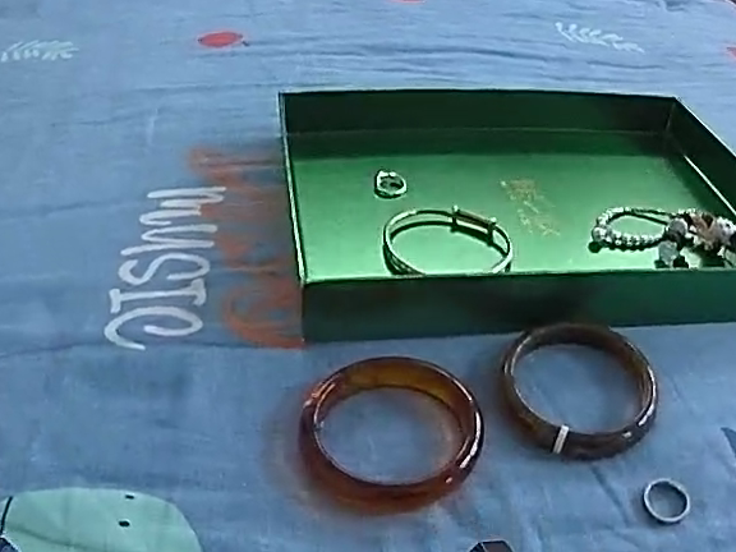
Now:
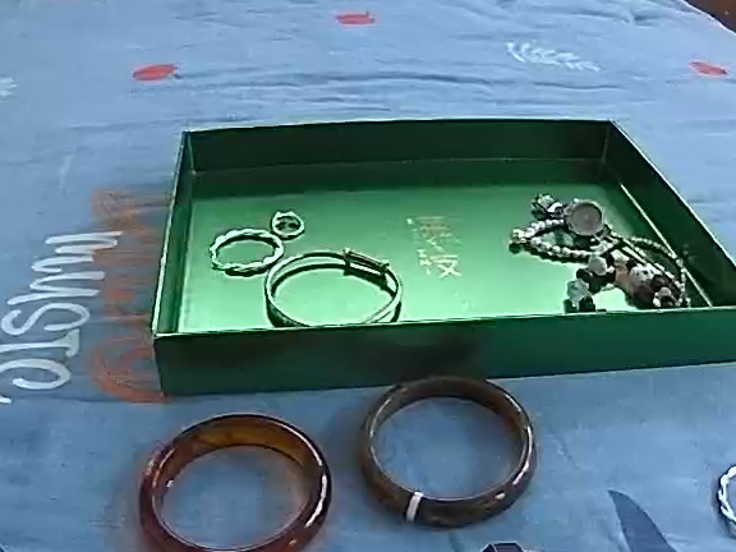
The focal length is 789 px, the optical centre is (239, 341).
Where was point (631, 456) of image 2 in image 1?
[733, 399]
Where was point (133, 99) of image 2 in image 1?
[203, 63]
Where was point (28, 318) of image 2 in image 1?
[147, 268]
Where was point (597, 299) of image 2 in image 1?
[685, 258]
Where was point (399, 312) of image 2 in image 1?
[511, 265]
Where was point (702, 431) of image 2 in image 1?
out of view
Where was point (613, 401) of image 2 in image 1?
[711, 350]
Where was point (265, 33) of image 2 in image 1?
[320, 6]
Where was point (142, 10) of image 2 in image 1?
out of view
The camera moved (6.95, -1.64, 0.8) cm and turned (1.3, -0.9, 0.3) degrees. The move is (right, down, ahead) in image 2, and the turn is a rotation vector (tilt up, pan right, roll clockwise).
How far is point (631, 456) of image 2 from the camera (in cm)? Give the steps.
Same point in image 1: (733, 399)
Lens distortion: too large to triangulate
Depth by eye ≈ 30.2 cm
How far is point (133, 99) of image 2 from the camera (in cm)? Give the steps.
Same point in image 1: (203, 63)
Lens distortion: too large to triangulate
Depth by eye ≈ 65.3 cm
